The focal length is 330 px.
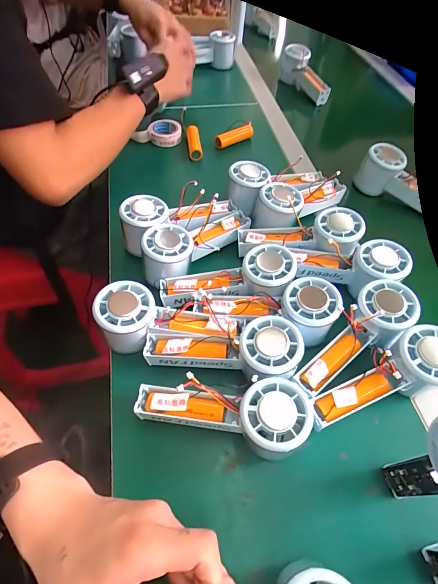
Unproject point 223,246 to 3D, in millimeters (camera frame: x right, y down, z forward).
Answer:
(6, -59, 433)

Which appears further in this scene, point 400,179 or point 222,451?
point 400,179

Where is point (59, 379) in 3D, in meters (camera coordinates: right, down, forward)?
(-0.446, 0.244, 0.920)

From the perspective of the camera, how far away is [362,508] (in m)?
0.283

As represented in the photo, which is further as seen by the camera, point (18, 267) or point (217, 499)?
point (18, 267)

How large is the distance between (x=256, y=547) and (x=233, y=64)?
0.852m

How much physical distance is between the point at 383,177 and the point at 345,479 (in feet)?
1.382

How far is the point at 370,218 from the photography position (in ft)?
1.835

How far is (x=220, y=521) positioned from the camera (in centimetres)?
27.3

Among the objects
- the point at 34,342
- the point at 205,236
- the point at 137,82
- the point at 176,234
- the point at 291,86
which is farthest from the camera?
the point at 34,342

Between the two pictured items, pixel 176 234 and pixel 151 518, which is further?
pixel 176 234

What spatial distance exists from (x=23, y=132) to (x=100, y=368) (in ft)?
2.282

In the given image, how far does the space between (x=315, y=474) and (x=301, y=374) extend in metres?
0.088

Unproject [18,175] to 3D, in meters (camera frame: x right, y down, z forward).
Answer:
(-0.251, -0.146, 0.412)

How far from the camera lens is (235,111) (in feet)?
2.197

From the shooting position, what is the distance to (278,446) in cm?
25.3

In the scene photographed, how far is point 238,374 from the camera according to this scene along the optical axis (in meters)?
0.337

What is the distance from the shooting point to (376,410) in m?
0.326

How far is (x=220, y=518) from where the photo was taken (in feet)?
0.902

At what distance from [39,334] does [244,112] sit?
2.602 ft

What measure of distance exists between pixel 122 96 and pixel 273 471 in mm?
496

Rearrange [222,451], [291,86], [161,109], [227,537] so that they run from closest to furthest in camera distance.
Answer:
[227,537] < [222,451] < [161,109] < [291,86]

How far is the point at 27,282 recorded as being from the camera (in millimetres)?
633
